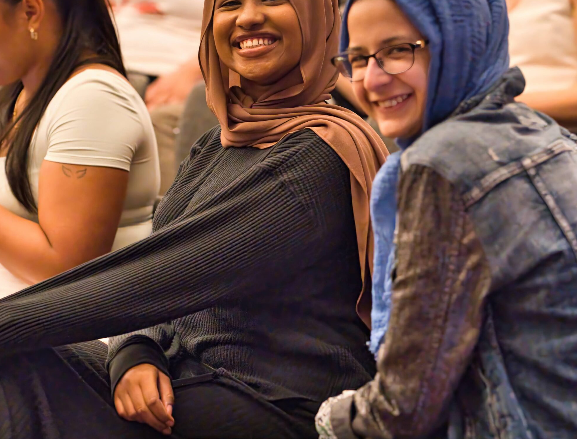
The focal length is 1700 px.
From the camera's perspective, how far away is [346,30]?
2.39 m

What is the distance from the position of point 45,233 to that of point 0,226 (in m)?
0.10

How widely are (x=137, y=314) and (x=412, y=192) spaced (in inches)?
26.1

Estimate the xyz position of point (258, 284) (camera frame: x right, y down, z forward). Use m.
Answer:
(-0.05, 0.10, 2.62)

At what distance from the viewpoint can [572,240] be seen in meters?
1.96

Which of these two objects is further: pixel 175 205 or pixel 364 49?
pixel 175 205

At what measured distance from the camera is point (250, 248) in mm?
2578

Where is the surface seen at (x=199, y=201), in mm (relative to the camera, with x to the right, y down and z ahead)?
(-154, -31, 2935)

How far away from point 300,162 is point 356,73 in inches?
13.9

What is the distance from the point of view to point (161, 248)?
266cm

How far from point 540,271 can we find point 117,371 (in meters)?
0.97

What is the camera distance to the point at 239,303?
109 inches

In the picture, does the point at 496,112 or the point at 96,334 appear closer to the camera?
the point at 496,112

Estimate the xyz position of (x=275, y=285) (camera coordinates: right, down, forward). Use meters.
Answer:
(-0.02, 0.10, 2.66)

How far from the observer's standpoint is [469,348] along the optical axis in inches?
78.3

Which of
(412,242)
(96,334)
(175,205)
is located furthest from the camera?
(175,205)

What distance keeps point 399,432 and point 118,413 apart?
768 mm

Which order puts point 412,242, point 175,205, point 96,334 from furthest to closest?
point 175,205 > point 96,334 > point 412,242

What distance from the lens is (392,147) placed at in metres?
4.08

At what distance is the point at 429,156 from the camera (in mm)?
2023

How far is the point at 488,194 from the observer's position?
1979 millimetres

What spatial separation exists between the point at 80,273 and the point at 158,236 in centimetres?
14

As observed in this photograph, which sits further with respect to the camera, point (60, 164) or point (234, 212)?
point (60, 164)
